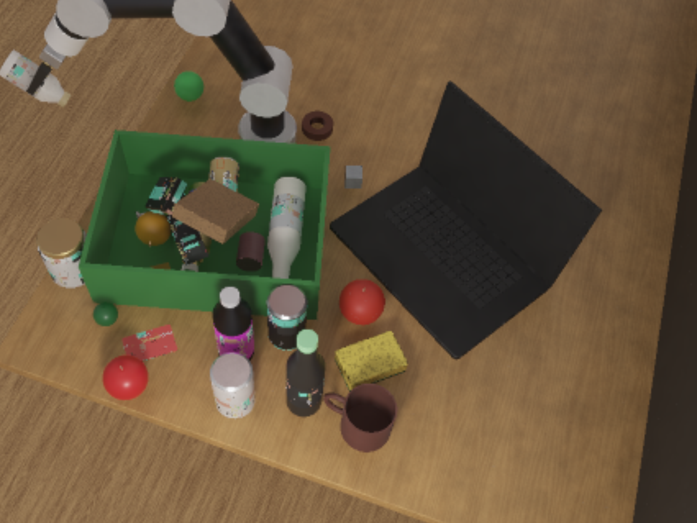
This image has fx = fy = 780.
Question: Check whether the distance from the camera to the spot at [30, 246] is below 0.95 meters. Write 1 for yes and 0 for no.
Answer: 0

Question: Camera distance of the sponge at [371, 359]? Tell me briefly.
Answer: 1.32 meters, roughly.

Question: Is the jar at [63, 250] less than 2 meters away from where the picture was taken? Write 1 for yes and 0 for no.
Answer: 1

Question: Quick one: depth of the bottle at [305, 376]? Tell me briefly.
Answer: Looks like 1.16 meters.

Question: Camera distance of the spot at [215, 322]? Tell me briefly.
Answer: About 1.22 meters.

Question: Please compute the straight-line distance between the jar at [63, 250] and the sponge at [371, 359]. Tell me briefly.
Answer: roughly 0.55 meters

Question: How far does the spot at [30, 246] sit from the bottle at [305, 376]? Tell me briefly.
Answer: The distance is about 1.44 meters.

